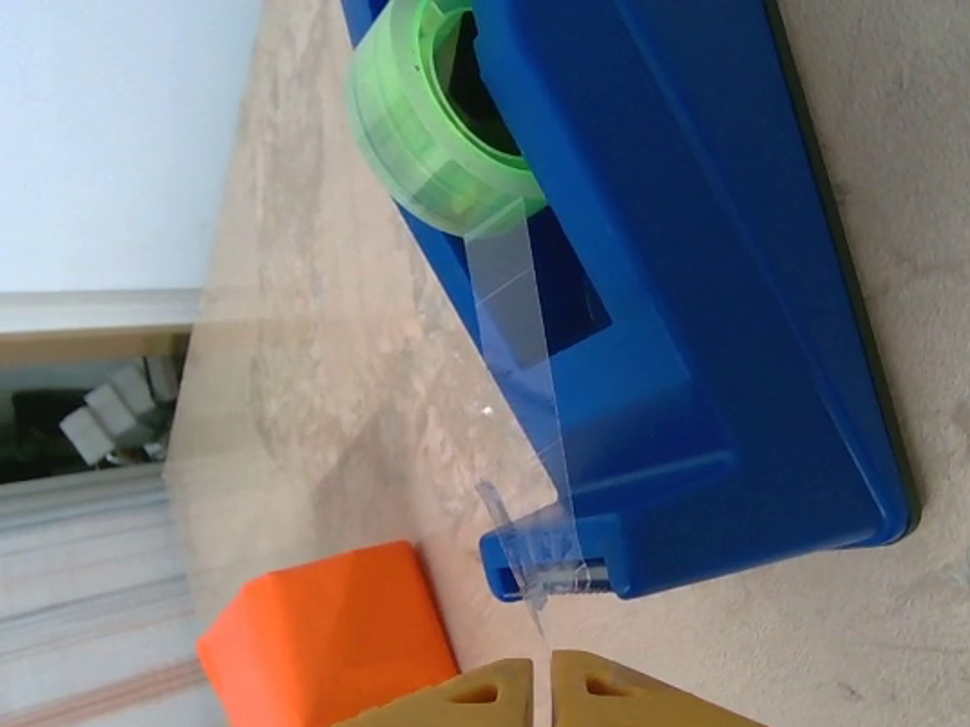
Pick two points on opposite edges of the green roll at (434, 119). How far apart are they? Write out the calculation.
True span: about 2.4 cm
Endpoints: (360, 147), (491, 99)
Apparent span = sqrt((491 - 360)^2 + (147 - 99)^2) = 140 px
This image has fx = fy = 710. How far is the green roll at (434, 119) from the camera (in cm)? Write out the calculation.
Depth = focal length * true span / apparent span = 710 * 2.4 / 140 = 12.2 cm
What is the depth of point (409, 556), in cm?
30.7
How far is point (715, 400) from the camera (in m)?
0.113
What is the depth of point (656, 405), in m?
0.120
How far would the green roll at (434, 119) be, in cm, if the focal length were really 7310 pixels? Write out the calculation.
Depth = focal length * true span / apparent span = 7310 * 2.4 / 140 = 125.3 cm
